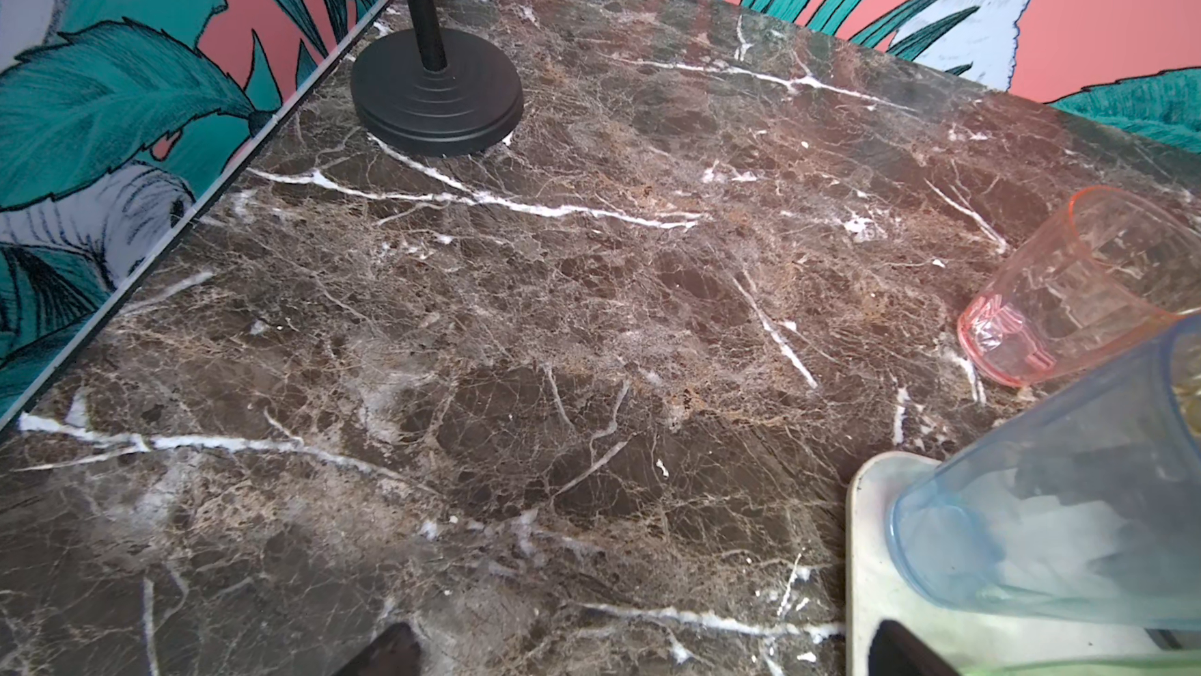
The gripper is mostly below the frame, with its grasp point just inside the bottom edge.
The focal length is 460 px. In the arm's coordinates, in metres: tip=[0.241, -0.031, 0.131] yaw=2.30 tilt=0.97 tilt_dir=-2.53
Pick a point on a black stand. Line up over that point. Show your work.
Black stand: at (436, 85)
Where the gripper would land: (586, 648)
Offset right in the image ≈ -0.118 m
Offset up in the image ≈ 0.312 m
Image right, in the arm's axes = (cos(yaw), sin(yaw)) = (cos(2.30), sin(2.30)) = (-0.666, 0.746)
Image up, in the arm's axes = (-sin(yaw), cos(yaw)) = (-0.746, -0.666)
Move = offset right × image right + offset up × image up = -0.118 × (-0.666, 0.746) + 0.312 × (-0.746, -0.666) = (-0.154, -0.296) m
Goal = tip + move = (0.241, -0.031) + (-0.154, -0.296) = (0.087, -0.327) m
Distance to move = √((-0.154)² + (-0.296)²) = 0.334 m
Lined up before the move (within 0.02 m)? 0.334 ≥ 0.02, so no
